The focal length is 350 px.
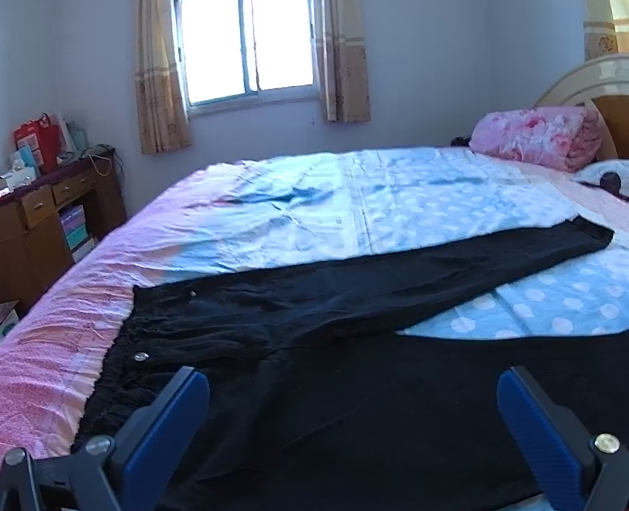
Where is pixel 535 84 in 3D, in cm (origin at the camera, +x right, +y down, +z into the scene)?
(129.1, -105.9, 159.4)

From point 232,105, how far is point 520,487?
8.308ft

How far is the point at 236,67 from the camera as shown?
2232 millimetres

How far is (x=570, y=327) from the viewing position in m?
0.344

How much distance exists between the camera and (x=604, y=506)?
0.116 feet

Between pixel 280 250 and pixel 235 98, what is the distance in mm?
2031

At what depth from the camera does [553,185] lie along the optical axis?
2.861 ft

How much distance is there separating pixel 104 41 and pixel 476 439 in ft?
10.085

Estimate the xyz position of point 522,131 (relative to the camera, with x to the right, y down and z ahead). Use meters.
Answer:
(0.855, -0.537, 1.207)

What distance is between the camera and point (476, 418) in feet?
0.880

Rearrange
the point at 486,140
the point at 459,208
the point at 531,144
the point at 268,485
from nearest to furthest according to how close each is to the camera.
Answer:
the point at 268,485 < the point at 459,208 < the point at 531,144 < the point at 486,140

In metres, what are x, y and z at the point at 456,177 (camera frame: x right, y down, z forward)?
(0.440, -0.249, 1.009)

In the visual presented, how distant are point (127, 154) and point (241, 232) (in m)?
2.166

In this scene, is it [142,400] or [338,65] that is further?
[338,65]

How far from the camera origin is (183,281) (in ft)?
1.791

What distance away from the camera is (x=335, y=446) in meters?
0.273

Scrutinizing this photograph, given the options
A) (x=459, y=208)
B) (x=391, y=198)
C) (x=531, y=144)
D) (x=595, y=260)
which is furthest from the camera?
(x=531, y=144)

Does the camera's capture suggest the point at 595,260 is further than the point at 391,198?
No

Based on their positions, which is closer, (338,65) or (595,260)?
(595,260)

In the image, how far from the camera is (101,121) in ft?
7.236

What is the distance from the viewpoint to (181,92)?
215.6 centimetres

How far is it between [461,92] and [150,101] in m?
2.241

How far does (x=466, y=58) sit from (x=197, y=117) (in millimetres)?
2001
